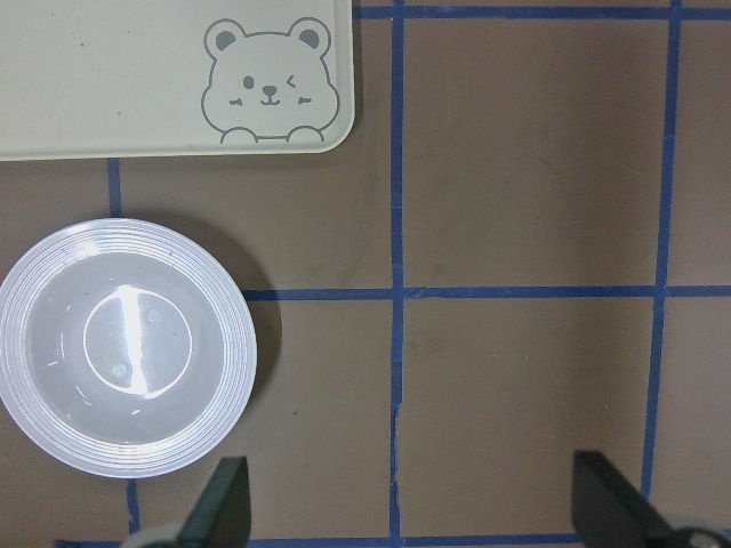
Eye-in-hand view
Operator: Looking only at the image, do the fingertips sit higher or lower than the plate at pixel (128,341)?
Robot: In the image, the fingertips appear lower than the plate at pixel (128,341).
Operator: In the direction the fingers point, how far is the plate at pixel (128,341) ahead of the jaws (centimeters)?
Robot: It's 30.5 cm.
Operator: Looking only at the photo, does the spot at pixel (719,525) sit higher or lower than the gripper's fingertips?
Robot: The spot at pixel (719,525) is lower in the photo.
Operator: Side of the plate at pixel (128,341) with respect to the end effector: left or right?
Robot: I'm going with left.
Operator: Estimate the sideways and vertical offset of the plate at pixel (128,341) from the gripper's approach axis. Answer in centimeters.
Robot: Move 22.4 cm left and 3.6 cm down.
